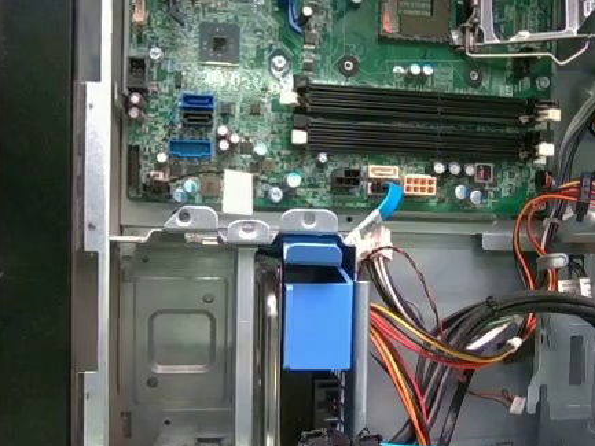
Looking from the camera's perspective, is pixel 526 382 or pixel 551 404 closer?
pixel 551 404

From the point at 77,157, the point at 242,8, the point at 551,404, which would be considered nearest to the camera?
the point at 77,157

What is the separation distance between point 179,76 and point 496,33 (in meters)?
0.19

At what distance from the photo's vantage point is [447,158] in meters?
0.32

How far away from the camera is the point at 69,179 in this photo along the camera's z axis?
0.459 ft

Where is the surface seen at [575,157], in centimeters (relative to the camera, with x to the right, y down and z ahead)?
(17.6, -4.2, 34.3)

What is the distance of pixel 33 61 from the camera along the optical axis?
139 millimetres

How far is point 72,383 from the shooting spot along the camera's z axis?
138mm

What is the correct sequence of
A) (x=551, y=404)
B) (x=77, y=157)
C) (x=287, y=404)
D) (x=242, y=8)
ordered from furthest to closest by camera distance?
(x=242, y=8) → (x=551, y=404) → (x=287, y=404) → (x=77, y=157)

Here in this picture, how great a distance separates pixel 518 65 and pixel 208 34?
0.18 metres

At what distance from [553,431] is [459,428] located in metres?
0.05

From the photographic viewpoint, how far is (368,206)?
0.32 m

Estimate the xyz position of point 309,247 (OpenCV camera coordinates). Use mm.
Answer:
(4, 7, 159)

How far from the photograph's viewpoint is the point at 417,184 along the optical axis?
308 mm

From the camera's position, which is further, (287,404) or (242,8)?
(242,8)

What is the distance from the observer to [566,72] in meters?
0.34

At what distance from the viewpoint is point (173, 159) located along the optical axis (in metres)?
0.30

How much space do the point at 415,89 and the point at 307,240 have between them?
0.603 feet

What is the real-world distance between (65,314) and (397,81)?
23.9 centimetres

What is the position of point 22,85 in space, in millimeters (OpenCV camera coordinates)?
(-69, -34, 139)

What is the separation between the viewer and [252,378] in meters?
0.16

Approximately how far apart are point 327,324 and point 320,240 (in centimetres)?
2.5

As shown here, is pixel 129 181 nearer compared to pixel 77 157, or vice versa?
pixel 77 157
